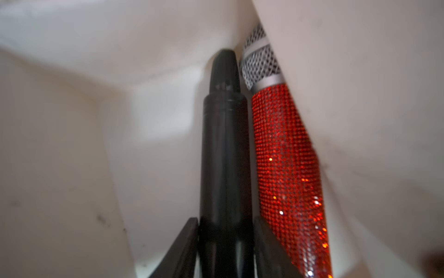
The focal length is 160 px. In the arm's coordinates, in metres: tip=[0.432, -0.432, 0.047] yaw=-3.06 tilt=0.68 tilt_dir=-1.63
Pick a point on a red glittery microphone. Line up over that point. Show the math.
Red glittery microphone: pixel (286, 157)
Spot straight below the gripper: (224, 225)
Error right in the image ≈ 0.032 m
Error up in the image ≈ 0.038 m
Image right, in the arm's axes = (cos(yaw), sin(yaw)) = (cos(-3.06), sin(-3.06)) = (-0.997, -0.082)
Image up, in the arm's axes = (-sin(yaw), cos(yaw)) = (0.082, -0.997)
Move = error right · image right + error up · image up = 0.032 · (-0.997, -0.082) + 0.038 · (0.082, -0.997) = (-0.029, -0.041) m
New position = tip + move = (0.432, -0.432) + (-0.029, -0.041) = (0.403, -0.473) m
Distance to move = √((-0.029)² + (-0.041)²) = 0.050 m
Lined up already (within 0.02 m)? 0.050 ≥ 0.02, so no
